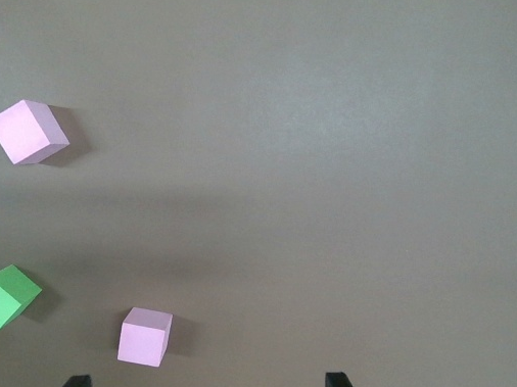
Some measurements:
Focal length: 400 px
Q: After applying np.flipud to the image, which would appear higher, the pink block at (x=26, y=129) or the green block at (x=3, y=295)?
A: The green block
Q: Starting from the centre of the picture, which direction leads toward the pink block at (x=26, y=129), right or left?
A: Left
